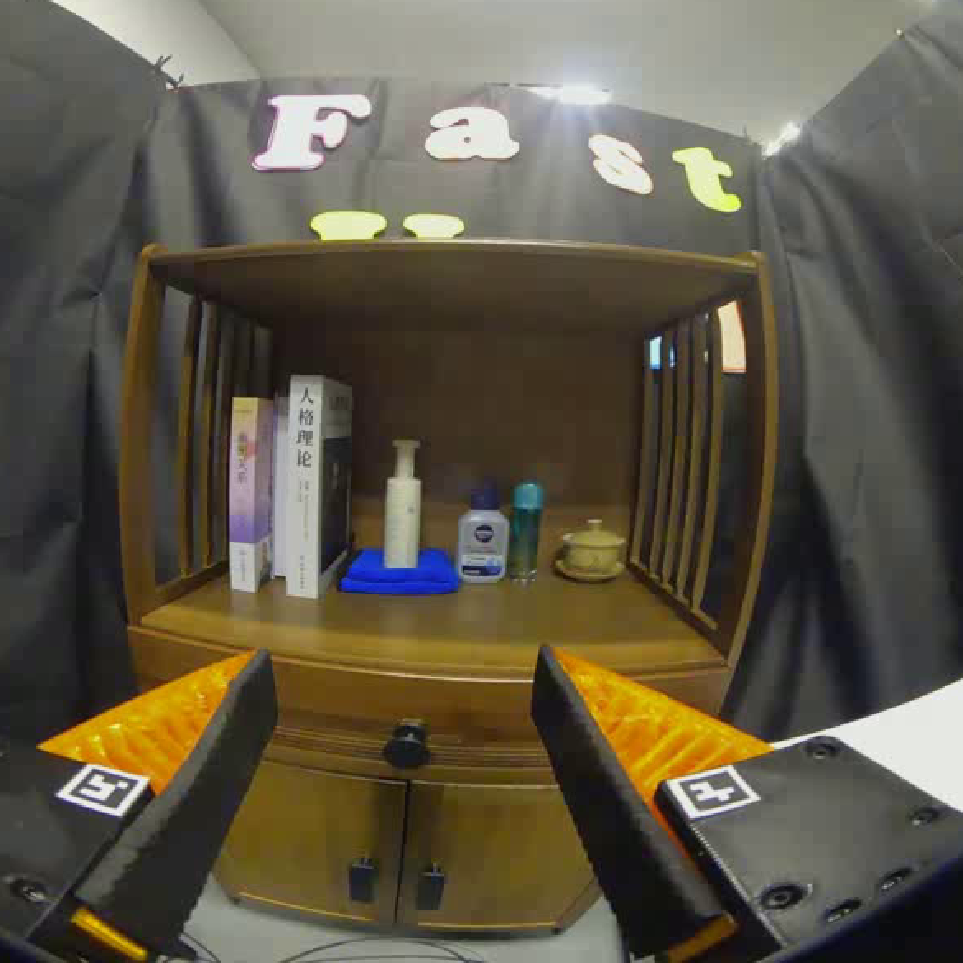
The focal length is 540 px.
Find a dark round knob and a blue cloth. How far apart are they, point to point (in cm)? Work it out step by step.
Dark round knob: pixel (409, 754), depth ≈ 34.4 cm
Blue cloth: pixel (386, 581), depth ≈ 58.8 cm
Difference across the image ≈ 9.6 cm
Depth difference = 58.8 − 34.4 = 24.4 cm
Straight-line distance = √(difference across the image² + depth difference²) = √(9.6² + 24.4²) = 26.2 cm
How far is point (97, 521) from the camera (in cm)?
91.9
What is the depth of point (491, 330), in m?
0.725
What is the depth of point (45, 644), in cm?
77.5
